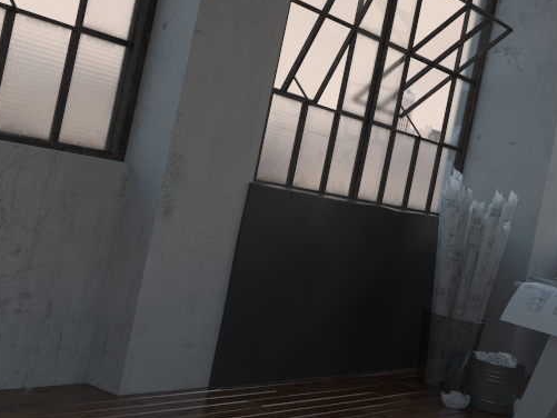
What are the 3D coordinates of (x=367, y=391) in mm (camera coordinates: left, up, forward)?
(-439, -899, 4903)

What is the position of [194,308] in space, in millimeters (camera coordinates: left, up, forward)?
(351, -412, 4141)

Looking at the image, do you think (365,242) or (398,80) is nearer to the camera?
(365,242)

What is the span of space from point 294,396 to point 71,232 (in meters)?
1.34

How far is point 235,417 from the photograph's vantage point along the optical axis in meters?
3.90

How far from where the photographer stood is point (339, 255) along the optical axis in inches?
195

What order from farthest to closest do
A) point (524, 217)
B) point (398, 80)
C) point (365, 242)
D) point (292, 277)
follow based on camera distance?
point (524, 217) → point (398, 80) → point (365, 242) → point (292, 277)

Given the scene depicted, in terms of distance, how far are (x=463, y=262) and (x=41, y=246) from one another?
8.62 ft

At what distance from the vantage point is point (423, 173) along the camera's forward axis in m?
6.07

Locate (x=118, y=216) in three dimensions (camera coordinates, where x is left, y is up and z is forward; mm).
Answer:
(636, -27, 3943)

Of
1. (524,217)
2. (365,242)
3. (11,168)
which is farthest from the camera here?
(524,217)

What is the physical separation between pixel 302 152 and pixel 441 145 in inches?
58.3

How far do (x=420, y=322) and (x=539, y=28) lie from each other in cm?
204

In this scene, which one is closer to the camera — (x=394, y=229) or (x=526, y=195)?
(x=394, y=229)

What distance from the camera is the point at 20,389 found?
12.1 ft

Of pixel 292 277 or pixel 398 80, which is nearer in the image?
pixel 292 277

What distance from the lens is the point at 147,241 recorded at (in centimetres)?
386

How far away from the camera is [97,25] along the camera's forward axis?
376cm

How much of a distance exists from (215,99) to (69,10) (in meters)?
14.4

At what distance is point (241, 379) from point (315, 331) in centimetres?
57

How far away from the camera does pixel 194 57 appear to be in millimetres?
3850

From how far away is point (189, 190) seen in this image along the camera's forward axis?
3.98 m

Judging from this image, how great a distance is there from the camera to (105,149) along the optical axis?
392cm
